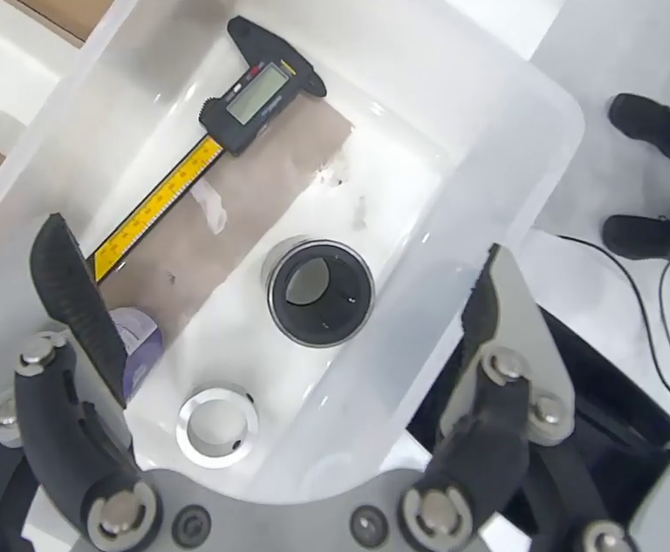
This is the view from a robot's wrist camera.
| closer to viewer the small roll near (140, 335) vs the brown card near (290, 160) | The small roll. |
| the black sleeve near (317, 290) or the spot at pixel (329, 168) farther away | The spot at pixel (329, 168). |
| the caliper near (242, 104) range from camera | 23.3 centimeters. |
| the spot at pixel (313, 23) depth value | 23.6 centimeters. |
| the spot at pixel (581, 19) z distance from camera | 107.3 centimeters. |
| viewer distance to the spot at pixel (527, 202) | 19.0 centimeters. |
